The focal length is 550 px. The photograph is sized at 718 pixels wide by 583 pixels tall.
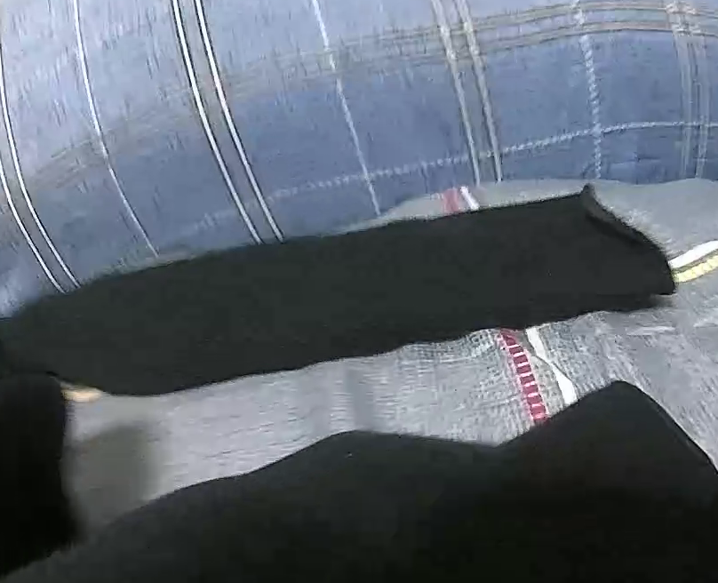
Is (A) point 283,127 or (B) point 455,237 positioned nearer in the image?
(B) point 455,237

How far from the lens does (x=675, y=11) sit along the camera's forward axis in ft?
1.042

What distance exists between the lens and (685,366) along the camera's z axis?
149 millimetres

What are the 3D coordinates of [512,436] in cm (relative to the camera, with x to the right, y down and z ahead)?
(4.2, 4.0, 14.3)

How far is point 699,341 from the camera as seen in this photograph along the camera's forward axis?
0.513 feet

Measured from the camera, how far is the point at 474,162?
0.368m

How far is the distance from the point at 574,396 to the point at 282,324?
11.4cm

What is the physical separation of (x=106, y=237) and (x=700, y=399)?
38.1cm

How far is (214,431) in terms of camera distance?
17.3 cm

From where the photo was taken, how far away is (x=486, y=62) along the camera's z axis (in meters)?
0.339

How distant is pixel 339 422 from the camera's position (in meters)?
0.162

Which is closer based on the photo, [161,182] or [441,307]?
[441,307]

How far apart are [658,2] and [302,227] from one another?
0.305 m

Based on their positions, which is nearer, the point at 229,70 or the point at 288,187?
the point at 229,70

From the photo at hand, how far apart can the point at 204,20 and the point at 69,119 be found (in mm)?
112

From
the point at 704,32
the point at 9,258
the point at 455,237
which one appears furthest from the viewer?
the point at 9,258

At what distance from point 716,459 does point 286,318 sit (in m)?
0.160

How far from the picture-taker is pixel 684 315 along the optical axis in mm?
168

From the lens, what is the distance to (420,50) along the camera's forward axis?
33.6cm

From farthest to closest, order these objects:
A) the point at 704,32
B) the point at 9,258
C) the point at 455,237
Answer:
the point at 9,258 → the point at 704,32 → the point at 455,237

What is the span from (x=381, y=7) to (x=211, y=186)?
0.162 meters

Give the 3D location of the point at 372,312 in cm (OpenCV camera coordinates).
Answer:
(0.5, 0.8, 20.5)

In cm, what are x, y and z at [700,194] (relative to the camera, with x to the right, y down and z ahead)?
(17.6, -6.2, 25.0)
